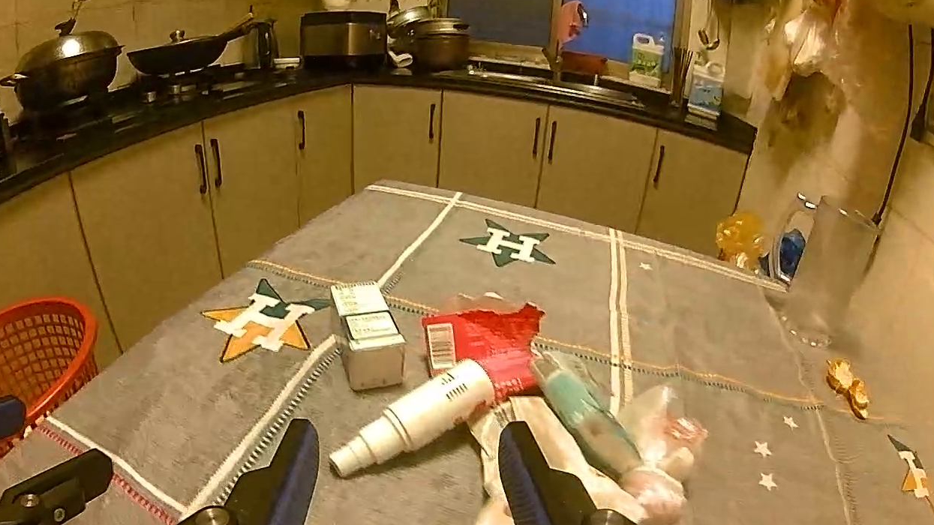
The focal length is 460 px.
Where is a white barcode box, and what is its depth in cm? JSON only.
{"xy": [376, 349], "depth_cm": 28.3}
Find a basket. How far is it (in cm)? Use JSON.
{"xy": [34, 353], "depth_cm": 35.9}
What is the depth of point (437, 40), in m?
1.652
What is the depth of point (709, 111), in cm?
139.5
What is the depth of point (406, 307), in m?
0.377
